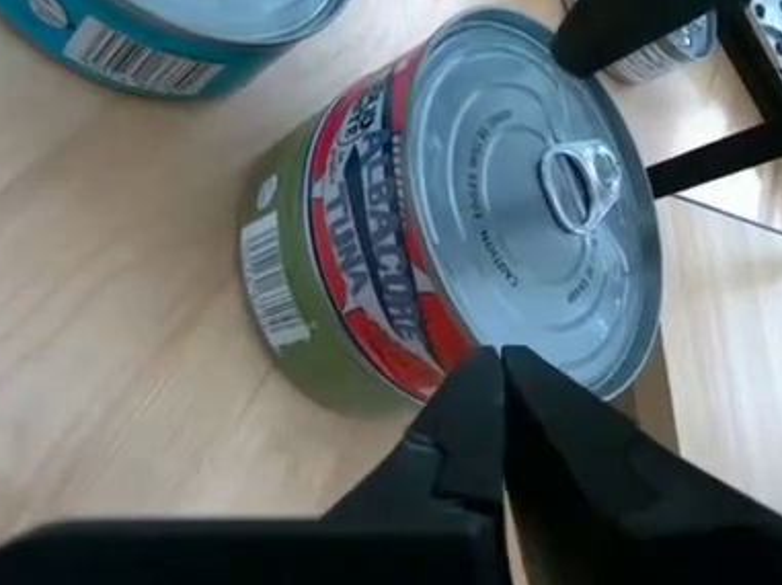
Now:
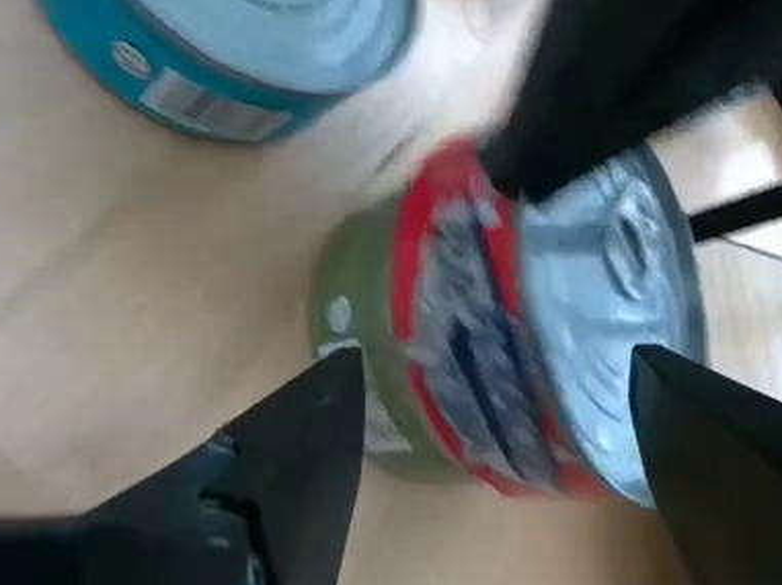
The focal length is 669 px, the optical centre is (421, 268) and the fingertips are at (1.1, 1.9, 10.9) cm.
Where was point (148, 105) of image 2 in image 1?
[72, 58]
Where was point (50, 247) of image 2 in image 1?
out of view
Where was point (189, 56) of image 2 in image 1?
[108, 2]
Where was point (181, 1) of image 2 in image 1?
out of view
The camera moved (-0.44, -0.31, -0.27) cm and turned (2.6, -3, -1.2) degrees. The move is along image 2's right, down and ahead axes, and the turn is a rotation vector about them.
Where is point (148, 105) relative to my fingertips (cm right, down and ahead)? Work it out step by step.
In image 1: (72, 58)
Lens distortion: small, but the point shifts too little to triangulate reliably
Depth by eye ≈ 14.4 cm
Right of the camera = (x − centre x) × depth / focal length = (148 − 421) × 14.4 / 669 = -5.9 cm
Down from the camera = (y − centre y) × depth / focal length = (105 − 268) × 14.4 / 669 = -3.5 cm
From the fingertips = (right, down, depth) − fingertips = (-5.9, -3.5, 14.4) − (1.1, 1.9, 10.9) = (-7.0, -5.4, 3.5) cm
Would closing now pinch that exact spot? no
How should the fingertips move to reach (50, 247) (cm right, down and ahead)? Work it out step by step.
In image 1: out of view, so can't triangulate
Depth by eye ≈ 13.0 cm
Right of the camera = (x − centre x) × depth / focal length = (50 − 421) × 13.0 / 669 = -7.2 cm
Down from the camera = (y − centre y) × depth / focal length = (247 − 268) × 13.0 / 669 = -0.4 cm
From the fingertips = (right, down, depth) − fingertips = (-7.2, -0.4, 13.0) − (1.1, 1.9, 10.9) = (-8.3, -2.3, 2.1) cm
Would closing now pinch that exact spot? no
